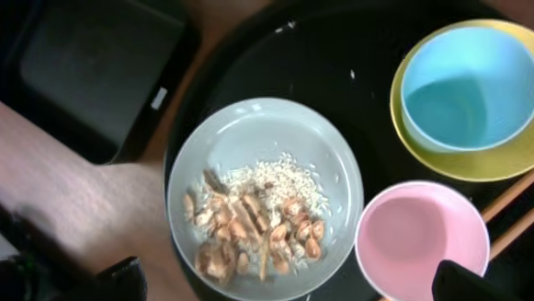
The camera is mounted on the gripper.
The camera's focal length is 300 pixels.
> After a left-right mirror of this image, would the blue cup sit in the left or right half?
left
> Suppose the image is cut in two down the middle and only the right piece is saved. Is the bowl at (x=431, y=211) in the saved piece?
yes
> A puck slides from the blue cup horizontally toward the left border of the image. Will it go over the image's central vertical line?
yes
